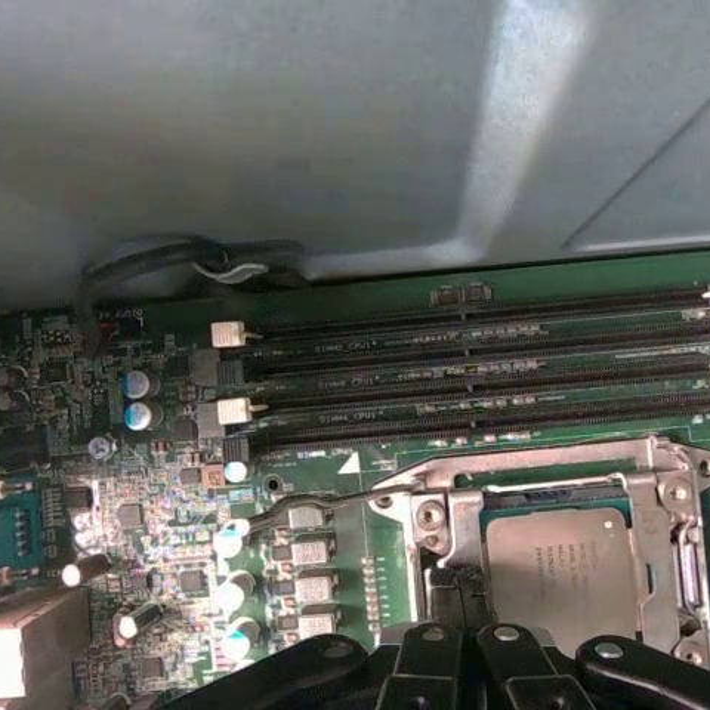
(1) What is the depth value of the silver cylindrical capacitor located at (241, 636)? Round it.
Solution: Roughly 16 cm.
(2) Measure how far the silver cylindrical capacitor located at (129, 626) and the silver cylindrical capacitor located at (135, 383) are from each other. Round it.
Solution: Roughly 7 cm.
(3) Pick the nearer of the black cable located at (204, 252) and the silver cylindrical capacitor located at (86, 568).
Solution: The black cable.
